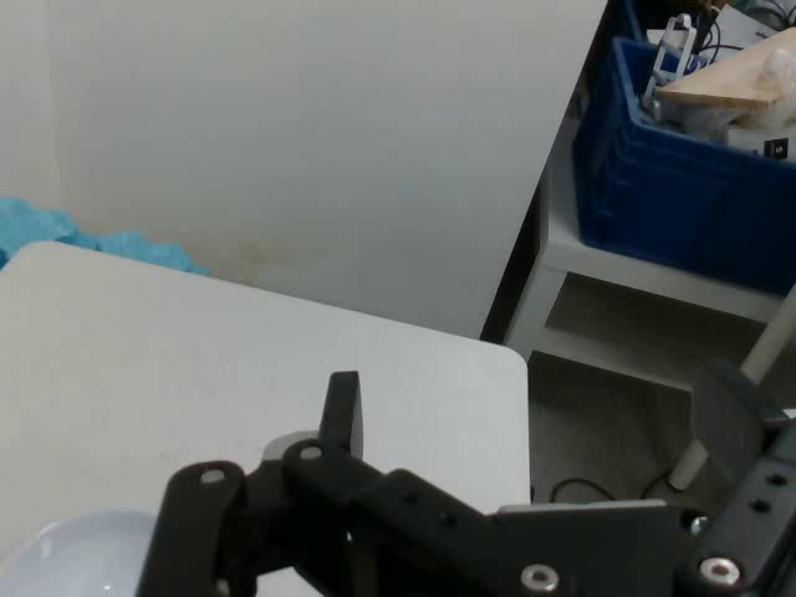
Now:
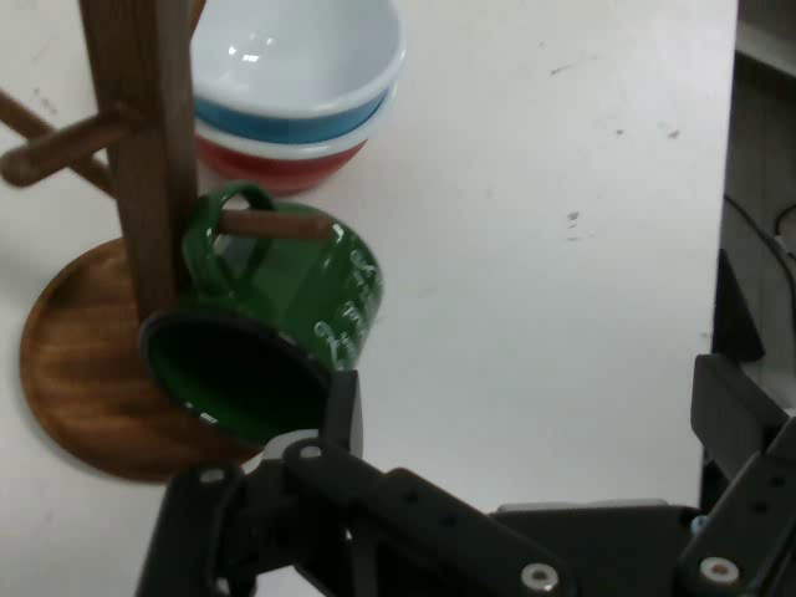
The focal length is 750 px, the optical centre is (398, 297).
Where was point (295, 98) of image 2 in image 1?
out of view
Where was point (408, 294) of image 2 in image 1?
out of view
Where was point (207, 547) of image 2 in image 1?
on the gripper
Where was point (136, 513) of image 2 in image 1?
out of view
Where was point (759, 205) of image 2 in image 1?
[621, 483]
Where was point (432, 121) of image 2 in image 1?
out of view
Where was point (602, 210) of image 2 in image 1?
out of view
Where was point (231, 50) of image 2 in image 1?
out of view
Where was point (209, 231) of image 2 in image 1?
out of view
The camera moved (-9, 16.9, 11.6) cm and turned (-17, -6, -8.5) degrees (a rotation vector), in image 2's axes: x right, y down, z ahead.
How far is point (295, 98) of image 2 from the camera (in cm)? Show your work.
Same point in image 1: out of view, so can't triangulate
Depth by eye ≈ 45.6 cm
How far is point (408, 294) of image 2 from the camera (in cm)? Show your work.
Same point in image 1: out of view, so can't triangulate
Depth by eye ≈ 46.7 cm
